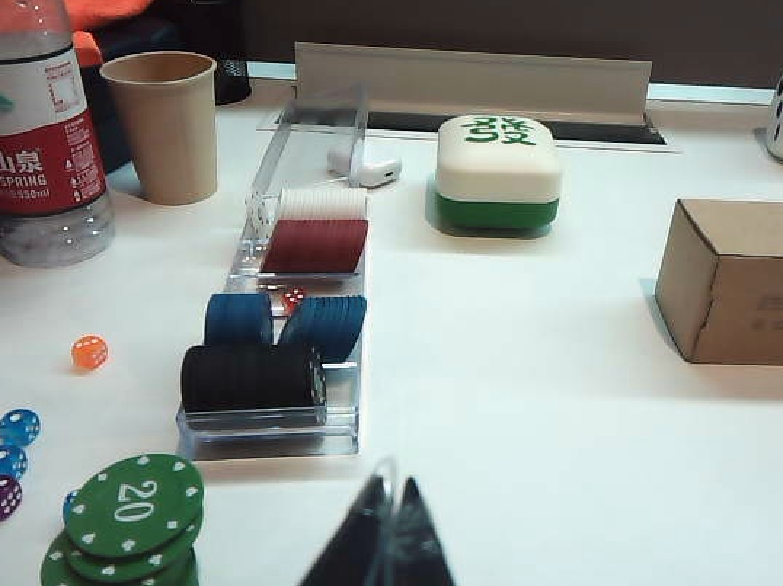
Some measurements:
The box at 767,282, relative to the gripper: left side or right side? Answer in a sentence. It's right for the box at 767,282.
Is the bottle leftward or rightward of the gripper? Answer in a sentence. For the bottle, it's left.
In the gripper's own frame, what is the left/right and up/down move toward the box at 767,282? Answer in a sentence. It's 6.4 inches right and 3.9 inches down.
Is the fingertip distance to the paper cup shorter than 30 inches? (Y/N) Y
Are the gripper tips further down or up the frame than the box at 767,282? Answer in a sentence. The gripper tips are further down in the frame.
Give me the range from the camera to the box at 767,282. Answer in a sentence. That's 13.0 inches.
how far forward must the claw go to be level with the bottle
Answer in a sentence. I'd say 11.0 inches.
